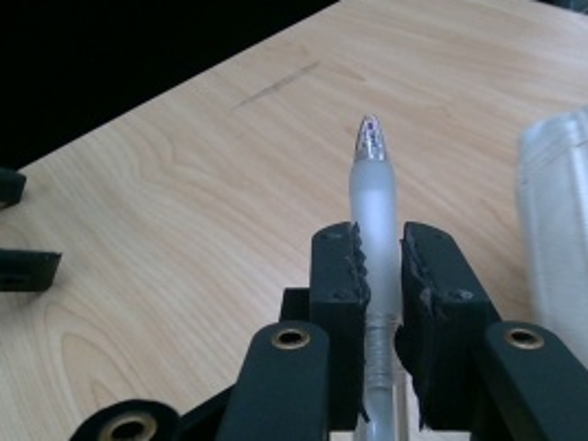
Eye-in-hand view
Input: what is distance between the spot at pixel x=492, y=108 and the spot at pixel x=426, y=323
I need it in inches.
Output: 11.9 inches
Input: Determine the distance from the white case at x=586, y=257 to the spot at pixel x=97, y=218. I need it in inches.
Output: 11.6 inches
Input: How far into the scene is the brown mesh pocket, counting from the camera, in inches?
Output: I don't see any brown mesh pocket in this image.
